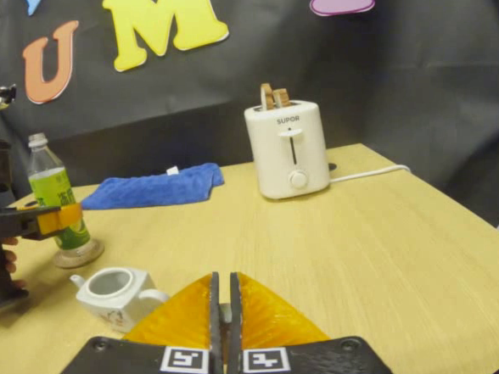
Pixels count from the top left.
Relative to the white pop-up toaster, the folded blue cloth near 154,187 is on the left in the image.
the depth move for the white pop-up toaster to reach the folded blue cloth near 154,187, relative to the camera, is farther
